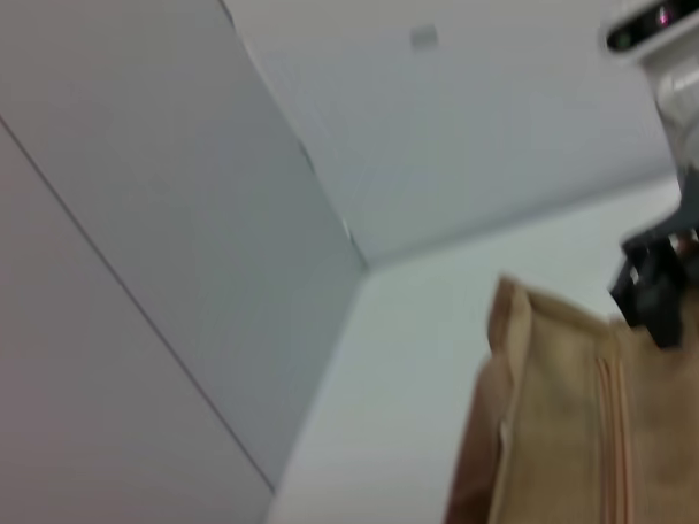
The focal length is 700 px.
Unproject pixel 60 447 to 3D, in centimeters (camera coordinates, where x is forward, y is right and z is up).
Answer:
(44.8, -18.5, -11.9)

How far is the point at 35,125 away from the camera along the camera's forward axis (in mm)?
502

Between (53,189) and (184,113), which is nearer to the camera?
(53,189)

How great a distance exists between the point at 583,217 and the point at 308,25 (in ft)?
1.228

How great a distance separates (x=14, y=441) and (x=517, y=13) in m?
0.628

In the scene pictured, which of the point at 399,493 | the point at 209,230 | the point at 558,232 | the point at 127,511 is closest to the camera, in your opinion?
the point at 127,511

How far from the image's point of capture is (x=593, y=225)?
760mm

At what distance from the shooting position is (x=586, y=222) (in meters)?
0.773

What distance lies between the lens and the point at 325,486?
60.7 centimetres

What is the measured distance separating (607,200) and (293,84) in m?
0.382

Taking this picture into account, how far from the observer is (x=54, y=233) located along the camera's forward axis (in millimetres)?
490

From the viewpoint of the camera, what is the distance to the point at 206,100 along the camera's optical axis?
0.709 metres

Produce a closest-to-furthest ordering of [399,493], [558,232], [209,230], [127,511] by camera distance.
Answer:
1. [127,511]
2. [399,493]
3. [209,230]
4. [558,232]

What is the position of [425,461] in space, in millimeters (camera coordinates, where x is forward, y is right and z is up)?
(576, 63, -164)

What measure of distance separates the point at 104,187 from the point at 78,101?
7.0 centimetres

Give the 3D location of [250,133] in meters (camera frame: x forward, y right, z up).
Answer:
(0.769, -0.109, 0.141)

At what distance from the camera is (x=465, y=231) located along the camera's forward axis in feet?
2.916

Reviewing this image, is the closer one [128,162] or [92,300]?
[92,300]

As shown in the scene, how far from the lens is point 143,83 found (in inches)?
24.65

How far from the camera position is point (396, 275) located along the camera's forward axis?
878 millimetres

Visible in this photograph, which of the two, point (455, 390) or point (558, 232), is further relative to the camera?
point (558, 232)

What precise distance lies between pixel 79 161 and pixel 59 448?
21.4 centimetres

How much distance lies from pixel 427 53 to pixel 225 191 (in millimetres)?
281
